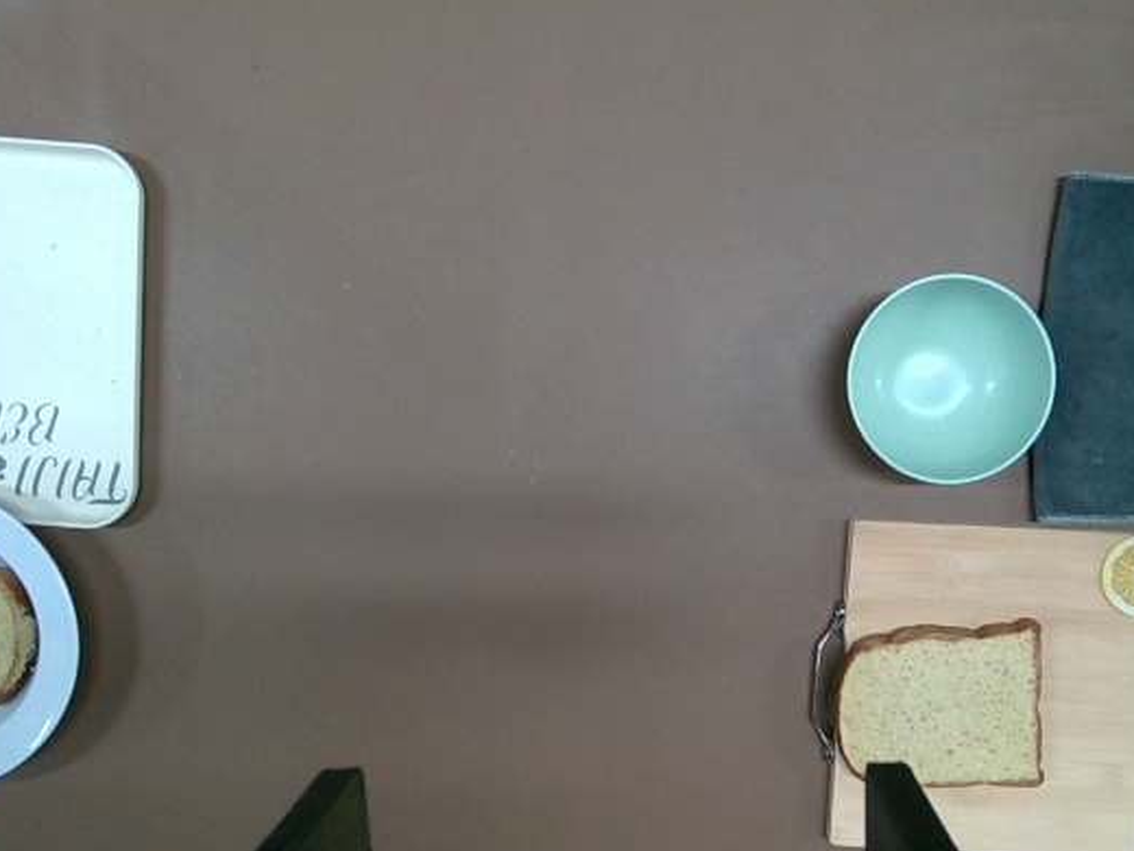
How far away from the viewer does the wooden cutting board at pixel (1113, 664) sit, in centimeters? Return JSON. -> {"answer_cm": 59}
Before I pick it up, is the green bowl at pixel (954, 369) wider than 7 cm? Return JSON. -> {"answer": true}
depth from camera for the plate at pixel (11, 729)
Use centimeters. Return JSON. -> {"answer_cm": 59}
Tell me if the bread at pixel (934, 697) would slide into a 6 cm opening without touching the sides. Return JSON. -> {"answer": false}
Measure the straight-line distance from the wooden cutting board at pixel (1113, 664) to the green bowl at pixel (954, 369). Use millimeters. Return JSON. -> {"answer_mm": 237}
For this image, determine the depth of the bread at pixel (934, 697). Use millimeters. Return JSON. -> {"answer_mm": 574}
